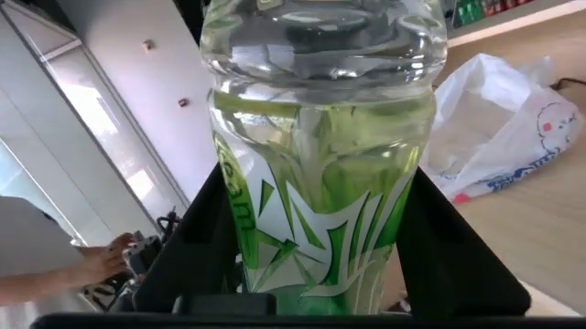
How far are the point at (557,103) and the point at (565,61) from each other, in centimeters? Answer in a sentence. Answer: I'd say 33.0 cm.
Guess how far the point at (502,145) is from the lens. Use centimeters. Tell me briefly. Answer: 40.4 cm from the camera.
Tell me how far into the scene the point at (515,169) sits, measured from the camera. Use centimeters. Answer in a sentence. Answer: It's 39.3 cm away.
Checking: how far is the point at (472,204) from my camera right now, in centimeters? Answer in a sentence. Answer: I'd say 41.1 cm.
What's the front-to-back distance from the point at (544,298) to the point at (557,103), relative to the camera, in centimeters? Tell me briefly. Answer: 17.2 cm.
From where this photo was taken, how far away is the point at (457,200), in centimeters? Answer in a sentence. Answer: I'd estimate 42.4 cm.
